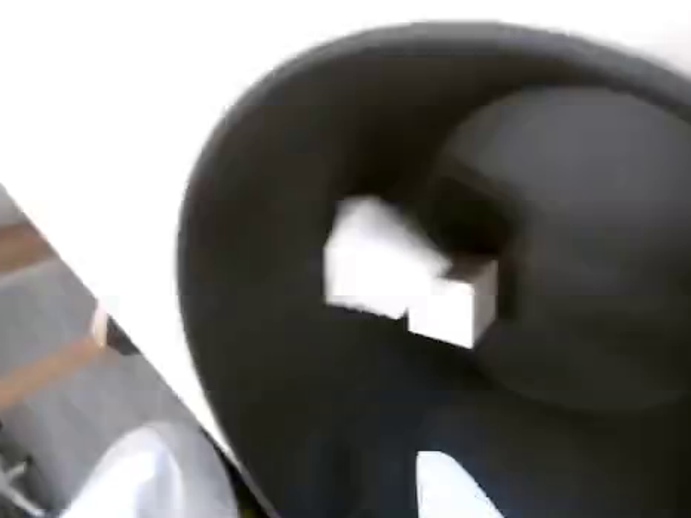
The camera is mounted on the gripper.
* **camera range to pixel column 337, row 186:** 21.1 centimetres
* **pixel column 64, row 147 depth:** 38.1 centimetres
* **depth to pixel column 39, row 190:** 41.4 centimetres
* **straight-line distance pixel column 337, row 186 to pixel column 278, row 373:** 5.4 centimetres
* **pixel column 278, row 373 distance from viewpoint:** 22.3 centimetres
* **distance from camera to pixel column 690, row 486:** 19.6 centimetres
